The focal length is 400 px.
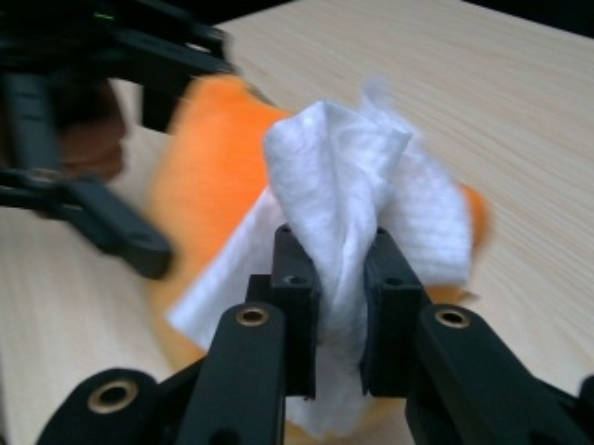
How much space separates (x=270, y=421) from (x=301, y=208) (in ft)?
0.15

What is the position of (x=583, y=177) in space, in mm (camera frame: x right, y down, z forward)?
(204, -32, 290)

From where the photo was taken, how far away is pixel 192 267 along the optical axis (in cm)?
10.8

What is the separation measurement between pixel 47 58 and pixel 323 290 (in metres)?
0.14

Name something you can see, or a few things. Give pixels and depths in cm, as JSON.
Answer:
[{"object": "wipe", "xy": [348, 175], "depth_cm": 9.6}, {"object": "toy", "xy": [205, 158], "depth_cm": 12.0}]

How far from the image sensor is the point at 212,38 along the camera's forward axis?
7.36 inches

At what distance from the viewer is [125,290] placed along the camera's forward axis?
245 mm

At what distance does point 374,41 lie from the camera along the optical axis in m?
0.47

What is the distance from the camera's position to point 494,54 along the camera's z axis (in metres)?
0.43

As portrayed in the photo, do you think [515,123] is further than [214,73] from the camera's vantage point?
Yes

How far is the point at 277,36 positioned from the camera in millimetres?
507

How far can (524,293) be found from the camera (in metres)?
0.23

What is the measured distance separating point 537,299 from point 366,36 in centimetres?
37.9

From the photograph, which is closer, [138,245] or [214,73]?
[138,245]

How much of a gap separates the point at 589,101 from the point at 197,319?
15.94 inches

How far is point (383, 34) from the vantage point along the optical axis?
0.49 m

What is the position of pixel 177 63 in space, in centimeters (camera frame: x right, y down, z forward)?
(-5.1, -6.7, 16.9)

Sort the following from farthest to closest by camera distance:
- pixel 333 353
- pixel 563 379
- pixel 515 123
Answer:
pixel 515 123 > pixel 563 379 > pixel 333 353
